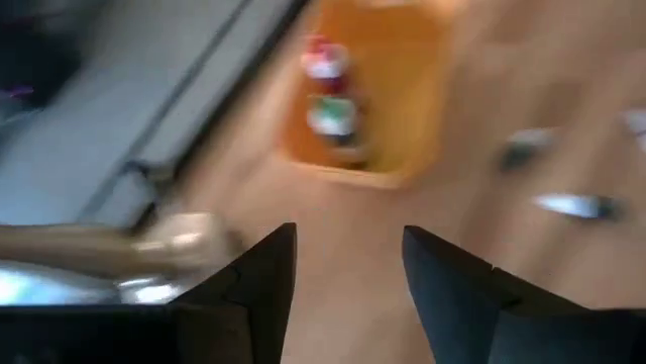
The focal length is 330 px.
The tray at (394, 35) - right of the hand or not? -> yes
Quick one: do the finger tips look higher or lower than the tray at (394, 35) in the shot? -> lower
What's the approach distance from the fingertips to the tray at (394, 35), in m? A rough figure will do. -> 0.32
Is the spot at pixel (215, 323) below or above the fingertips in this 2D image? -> below
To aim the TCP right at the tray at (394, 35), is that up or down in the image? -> up
